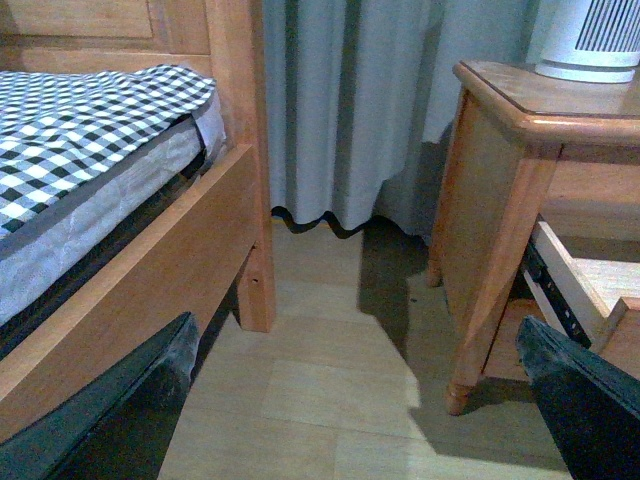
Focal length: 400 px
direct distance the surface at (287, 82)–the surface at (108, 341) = 80.4 centimetres
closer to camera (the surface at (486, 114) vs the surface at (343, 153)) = the surface at (486, 114)
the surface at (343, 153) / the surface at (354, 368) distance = 53.8 centimetres
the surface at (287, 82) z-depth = 94.2 centimetres
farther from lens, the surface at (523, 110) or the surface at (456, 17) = the surface at (456, 17)
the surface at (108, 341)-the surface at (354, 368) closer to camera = the surface at (108, 341)
